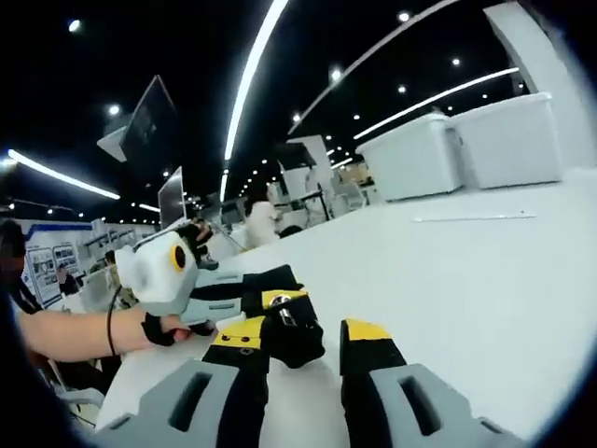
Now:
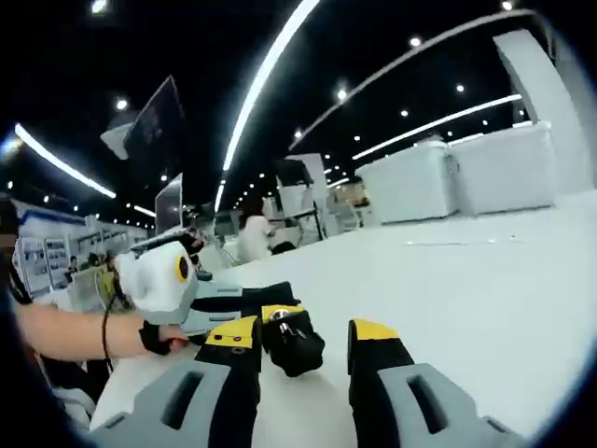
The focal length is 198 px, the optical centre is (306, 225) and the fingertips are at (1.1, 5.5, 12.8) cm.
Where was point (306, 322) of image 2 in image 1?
[308, 307]
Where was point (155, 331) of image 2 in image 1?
[157, 323]
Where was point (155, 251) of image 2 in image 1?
[150, 243]
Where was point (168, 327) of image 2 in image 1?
[168, 317]
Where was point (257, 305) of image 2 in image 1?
[258, 291]
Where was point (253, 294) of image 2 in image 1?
[253, 279]
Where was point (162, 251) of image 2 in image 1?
[157, 242]
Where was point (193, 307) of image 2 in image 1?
[193, 296]
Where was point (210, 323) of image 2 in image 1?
[210, 311]
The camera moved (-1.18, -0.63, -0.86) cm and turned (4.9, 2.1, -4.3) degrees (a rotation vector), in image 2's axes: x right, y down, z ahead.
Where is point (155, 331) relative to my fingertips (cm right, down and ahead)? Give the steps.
In image 1: (157, 323)
Lens distortion: too large to triangulate
Depth ≈ 13.9 cm
Right of the camera ≈ -16.0 cm
Down from the camera ≈ 11.3 cm
From the fingertips = (right, down, depth) - fingertips = (-16.0, 11.3, 13.9) - (1.1, 5.5, 12.8) = (-17.1, 5.8, 1.1) cm
Between the fingers? no
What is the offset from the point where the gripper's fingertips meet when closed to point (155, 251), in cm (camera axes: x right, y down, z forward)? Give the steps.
In image 1: (150, 243)
Lens distortion: too large to triangulate
Depth ≈ 15.1 cm
Right of the camera ≈ -14.9 cm
Down from the camera ≈ 2.6 cm
From the fingertips = (right, down, depth) - fingertips = (-14.9, 2.6, 15.1) - (1.1, 5.5, 12.8) = (-16.0, -2.9, 2.3) cm
Between the fingers? no
